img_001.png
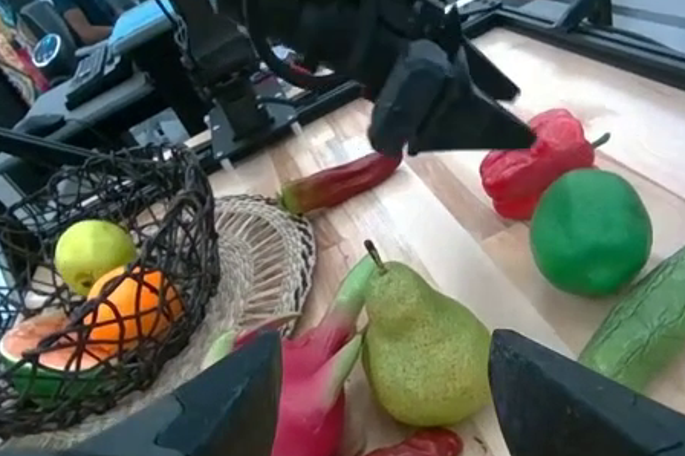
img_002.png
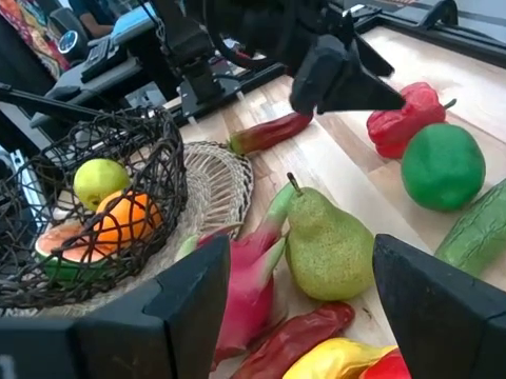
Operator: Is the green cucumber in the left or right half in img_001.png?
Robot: right
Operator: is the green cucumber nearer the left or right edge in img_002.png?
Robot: right
